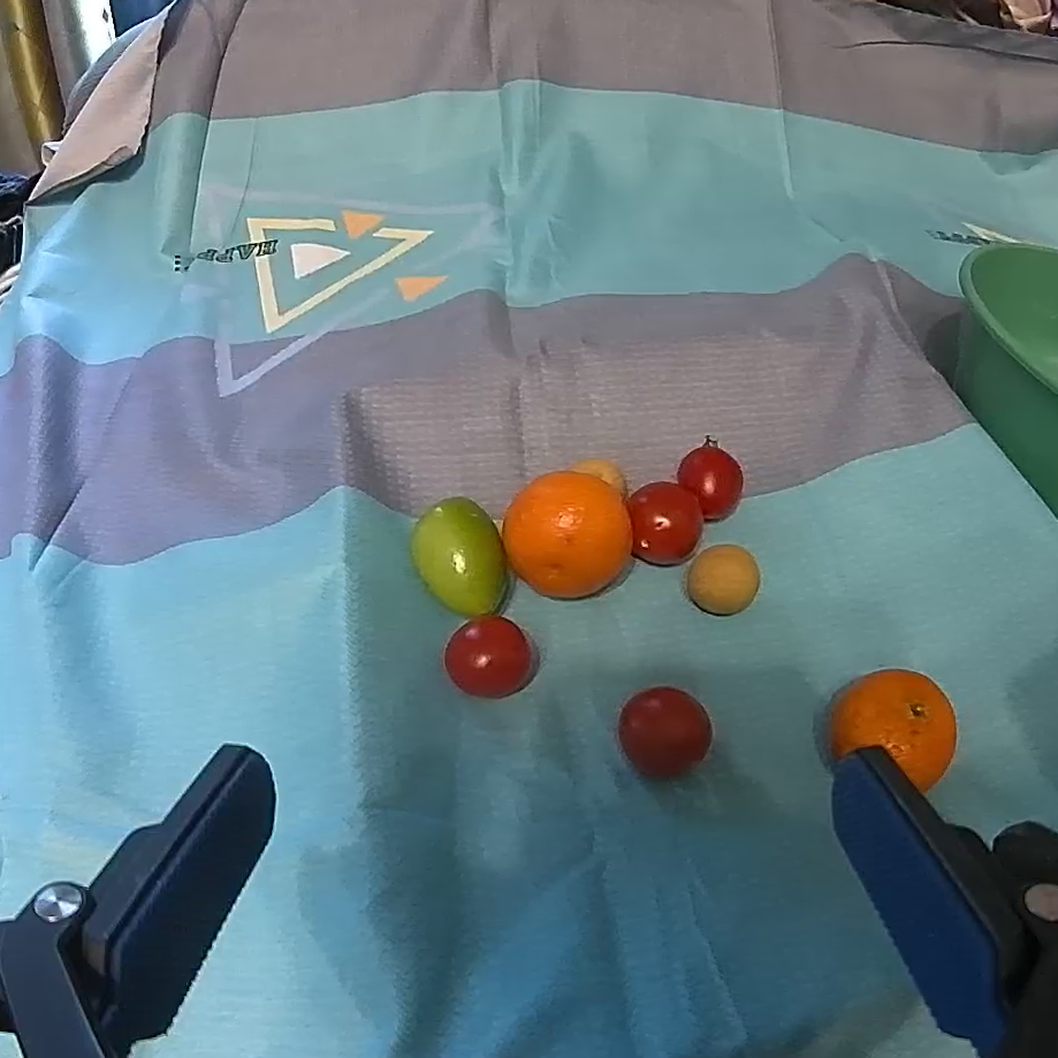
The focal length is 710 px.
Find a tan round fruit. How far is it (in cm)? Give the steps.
Pixel: (722, 579)
Edge pixels: (697, 605), (748, 554)
Apparent size = √((748 - 697)² + (605 - 554)²) = 72 px
Physical size ≈ 2.6 cm
Distance from the camera = focal length × physical size / apparent size = 710 × 2.6 / 72 = 25.6 cm
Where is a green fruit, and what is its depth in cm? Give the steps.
Pixel: (459, 558)
Edge pixels: (418, 572), (503, 544)
Apparent size = √((503 - 418)² + (572 - 544)²) = 89 px
Physical size ≈ 3.1 cm
Distance from the camera = focal length × physical size / apparent size = 710 × 3.1 / 89 = 24.7 cm
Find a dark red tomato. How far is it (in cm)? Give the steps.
Pixel: (664, 730)
Edge pixels: (636, 693), (690, 768)
Apparent size = √((690 - 636)² + (768 - 693)²) = 92 px
Physical size ≈ 2.8 cm
Distance from the camera = focal length × physical size / apparent size = 710 × 2.8 / 92 = 21.6 cm
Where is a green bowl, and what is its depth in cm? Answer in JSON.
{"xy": [1035, 377], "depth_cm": 23.4}
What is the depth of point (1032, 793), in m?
0.186
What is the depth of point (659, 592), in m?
0.262
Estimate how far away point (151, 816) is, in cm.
18.7
